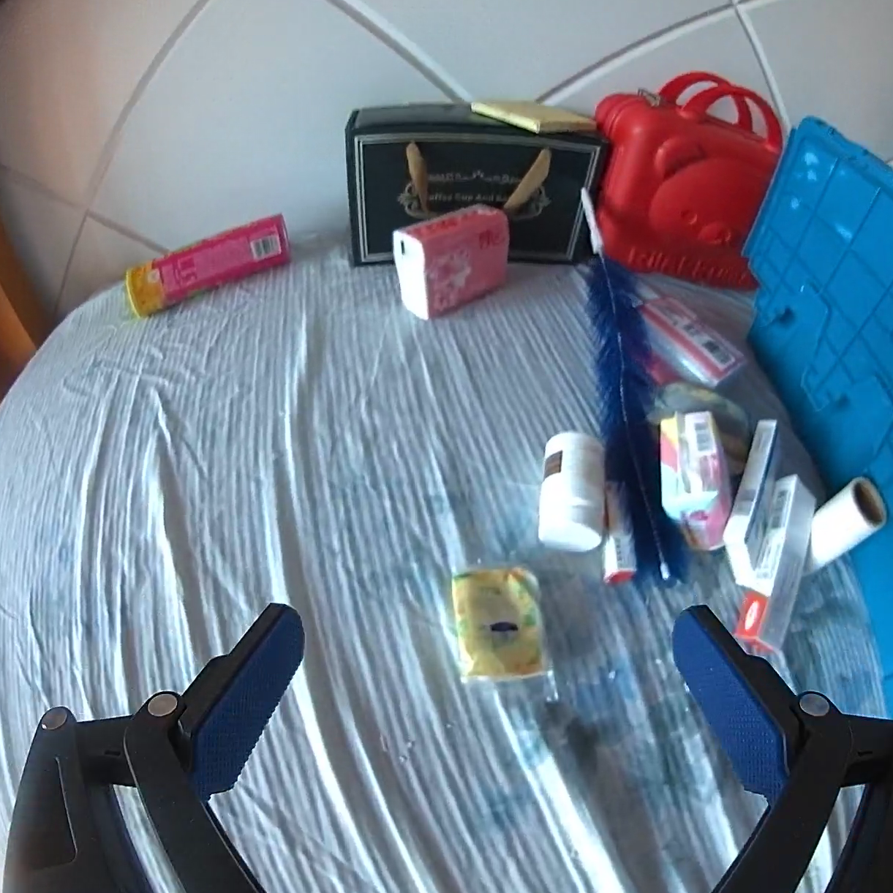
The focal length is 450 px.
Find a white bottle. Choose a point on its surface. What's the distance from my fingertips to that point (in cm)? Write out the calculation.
Where the fingertips would meet: pixel (488, 593), depth ≈ 13.1 cm
White bottle: pixel (572, 500), depth ≈ 29.8 cm
Forward = object depth − fingertip depth = 29.8 − 13.1 = 16.7 cm
Right of the fingertips ≈ 5.5 cm
Down from the fingertips ≈ -1.8 cm
Total distance = √(forward² + right² + down²) = √(16.7² + 5.5² + (-1.8)²) = 17.7 cm
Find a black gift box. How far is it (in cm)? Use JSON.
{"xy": [469, 189], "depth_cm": 41.6}
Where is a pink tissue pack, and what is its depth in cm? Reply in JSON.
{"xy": [451, 266], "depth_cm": 40.3}
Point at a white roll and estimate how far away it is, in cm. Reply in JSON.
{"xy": [850, 518], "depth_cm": 26.2}
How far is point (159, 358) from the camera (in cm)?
38.3
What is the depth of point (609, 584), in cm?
31.3
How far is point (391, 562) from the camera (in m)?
0.305
